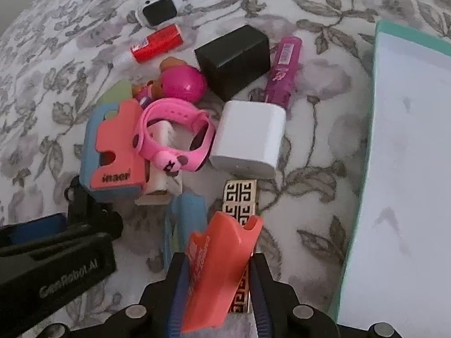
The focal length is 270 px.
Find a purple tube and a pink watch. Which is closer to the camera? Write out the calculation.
Purple tube: at (280, 84), depth ~ 19.1 cm
Pink watch: at (167, 159), depth ~ 15.3 cm
Depths: 15.3 < 19.1
Closer to the camera: pink watch
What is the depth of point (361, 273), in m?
0.14
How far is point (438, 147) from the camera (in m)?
0.15
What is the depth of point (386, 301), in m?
0.13
